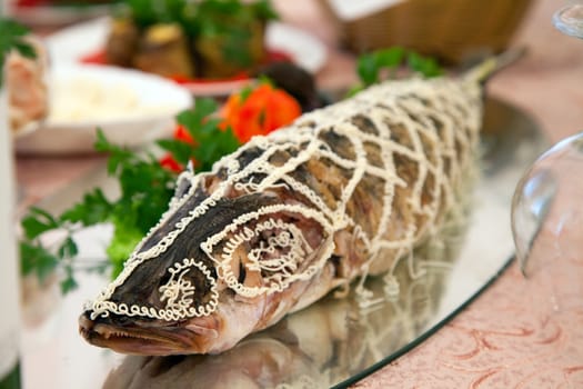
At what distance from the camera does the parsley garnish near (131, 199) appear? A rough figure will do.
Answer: Close to 102 centimeters.
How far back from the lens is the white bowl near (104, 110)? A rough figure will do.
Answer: Maybe 138 centimeters.
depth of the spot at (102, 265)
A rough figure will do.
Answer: Somewhere near 106 centimeters.
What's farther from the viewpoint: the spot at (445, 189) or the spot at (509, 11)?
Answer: The spot at (509, 11) is further.
